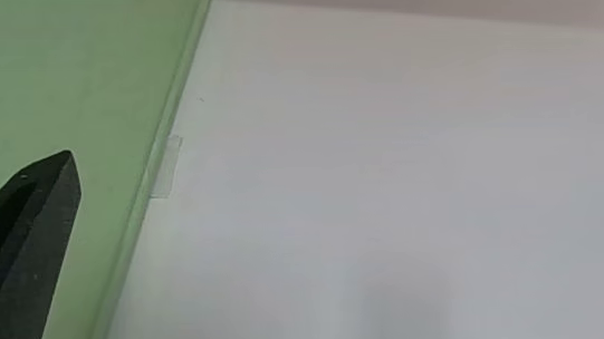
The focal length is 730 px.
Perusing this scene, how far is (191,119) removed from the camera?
30.5 cm

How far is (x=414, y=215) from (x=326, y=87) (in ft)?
0.245

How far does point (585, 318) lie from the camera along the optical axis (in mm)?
246

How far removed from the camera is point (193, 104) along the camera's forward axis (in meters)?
0.311

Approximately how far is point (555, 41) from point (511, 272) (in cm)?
12.7

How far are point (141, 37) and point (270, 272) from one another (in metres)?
0.138

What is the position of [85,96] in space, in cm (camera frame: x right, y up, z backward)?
(-9.3, 3.1, -31.2)

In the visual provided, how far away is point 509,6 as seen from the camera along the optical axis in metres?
0.349

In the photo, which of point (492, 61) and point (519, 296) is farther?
point (492, 61)

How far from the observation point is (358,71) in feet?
1.057

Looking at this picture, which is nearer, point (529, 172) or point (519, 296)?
point (519, 296)

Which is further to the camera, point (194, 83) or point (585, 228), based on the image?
point (194, 83)

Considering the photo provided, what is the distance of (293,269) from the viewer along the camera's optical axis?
259mm

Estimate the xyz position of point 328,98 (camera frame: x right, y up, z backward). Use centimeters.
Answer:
(1.1, 3.0, -31.2)

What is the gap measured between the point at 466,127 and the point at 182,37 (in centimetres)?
13.3

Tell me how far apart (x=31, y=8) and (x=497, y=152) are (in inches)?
8.81

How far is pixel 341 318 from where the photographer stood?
0.246 metres

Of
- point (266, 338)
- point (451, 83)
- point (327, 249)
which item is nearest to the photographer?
point (266, 338)

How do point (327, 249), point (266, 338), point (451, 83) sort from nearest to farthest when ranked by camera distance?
point (266, 338)
point (327, 249)
point (451, 83)

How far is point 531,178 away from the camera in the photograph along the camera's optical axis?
28.5 centimetres

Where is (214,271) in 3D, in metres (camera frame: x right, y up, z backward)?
(-0.031, -0.037, -0.258)

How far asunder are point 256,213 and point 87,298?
0.225 ft

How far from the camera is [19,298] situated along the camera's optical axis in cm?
9.5
